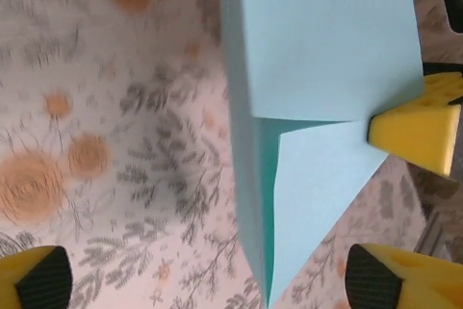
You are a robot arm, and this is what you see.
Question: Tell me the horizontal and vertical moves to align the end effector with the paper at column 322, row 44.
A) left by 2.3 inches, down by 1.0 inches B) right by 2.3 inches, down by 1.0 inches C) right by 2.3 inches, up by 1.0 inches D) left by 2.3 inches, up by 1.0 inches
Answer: C

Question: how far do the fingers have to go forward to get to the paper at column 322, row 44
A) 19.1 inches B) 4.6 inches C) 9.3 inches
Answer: B

